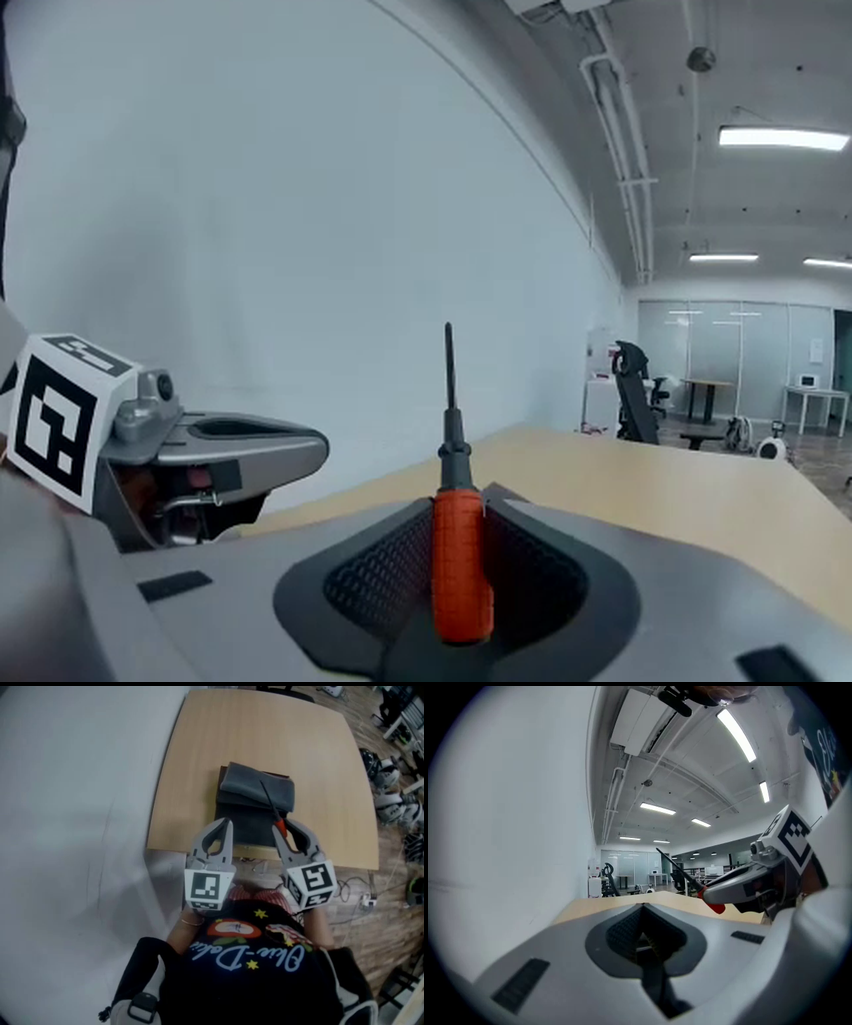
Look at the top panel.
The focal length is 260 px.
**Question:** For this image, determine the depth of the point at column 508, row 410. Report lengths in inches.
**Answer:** About 38.3 in

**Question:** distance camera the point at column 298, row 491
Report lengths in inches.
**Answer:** About 17.0 in

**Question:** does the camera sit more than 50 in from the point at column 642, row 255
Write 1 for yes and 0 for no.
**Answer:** 1

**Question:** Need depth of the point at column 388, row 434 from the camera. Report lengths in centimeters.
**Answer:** About 58.7 cm

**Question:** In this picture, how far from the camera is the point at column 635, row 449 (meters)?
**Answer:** About 0.621 m

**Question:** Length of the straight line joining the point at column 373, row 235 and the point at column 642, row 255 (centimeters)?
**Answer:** About 407.2 cm

